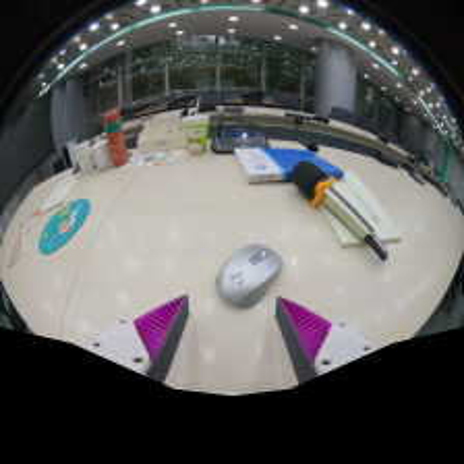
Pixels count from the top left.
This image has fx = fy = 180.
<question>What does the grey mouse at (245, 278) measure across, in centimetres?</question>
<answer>About 5.5 cm, judging by the image.</answer>
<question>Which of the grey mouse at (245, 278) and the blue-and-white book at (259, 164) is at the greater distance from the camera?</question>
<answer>The blue-and-white book is the more distant one.</answer>
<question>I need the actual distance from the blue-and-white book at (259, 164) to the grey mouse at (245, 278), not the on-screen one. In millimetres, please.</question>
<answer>They're about 339 mm apart.</answer>
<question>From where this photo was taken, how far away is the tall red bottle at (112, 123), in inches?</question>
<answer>That's 17.1 in.</answer>
